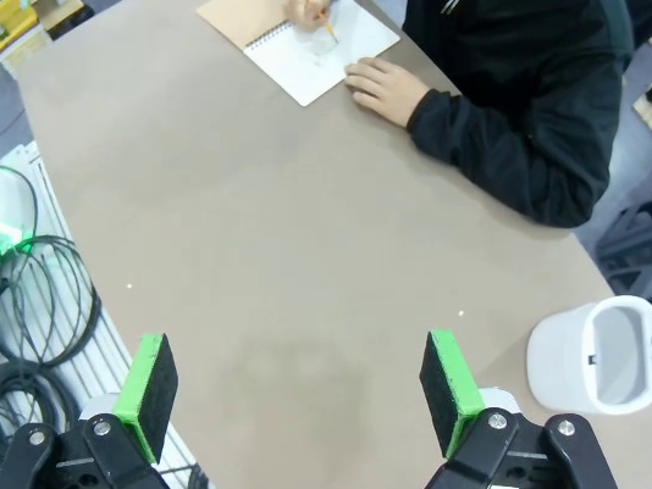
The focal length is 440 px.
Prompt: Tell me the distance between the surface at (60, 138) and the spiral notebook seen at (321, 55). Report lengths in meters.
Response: about 0.425 m

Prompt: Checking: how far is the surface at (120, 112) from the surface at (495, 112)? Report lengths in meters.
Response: about 0.543 m

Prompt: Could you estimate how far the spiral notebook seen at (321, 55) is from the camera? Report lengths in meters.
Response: about 0.640 m

